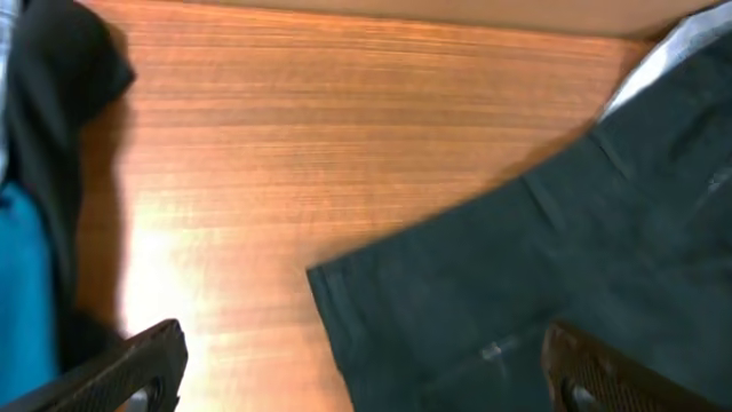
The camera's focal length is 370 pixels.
1. Moving forward 40 cm along where it's aimed, does the hand stay short of the dark fabric at 590,246? (Y/N)
N.
2. After a 9 cm push forward along its pointing axis, is the end effector still shy of the deep-blue garment at 29,365? (Y/N)
N.
3. Side offset from my fingertips to the deep-blue garment at 29,365 (centimetres)?
That's 16.5 cm to the left.
4. Is the gripper to the left of the dark fabric at 590,246 in the image? (Y/N)
Y.
